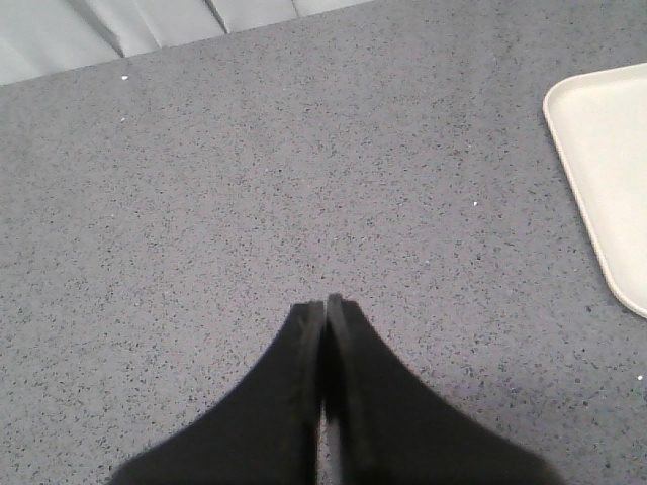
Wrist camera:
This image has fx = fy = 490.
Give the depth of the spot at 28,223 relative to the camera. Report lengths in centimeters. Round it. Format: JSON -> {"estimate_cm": 50}
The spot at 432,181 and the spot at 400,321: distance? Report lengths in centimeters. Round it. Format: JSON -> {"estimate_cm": 13}
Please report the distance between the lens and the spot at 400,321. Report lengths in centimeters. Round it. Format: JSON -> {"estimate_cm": 35}
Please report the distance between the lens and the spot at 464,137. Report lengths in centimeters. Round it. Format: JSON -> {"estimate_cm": 43}
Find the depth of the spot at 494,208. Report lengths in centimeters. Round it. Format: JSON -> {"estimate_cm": 38}
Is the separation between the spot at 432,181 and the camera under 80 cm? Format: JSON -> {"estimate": true}
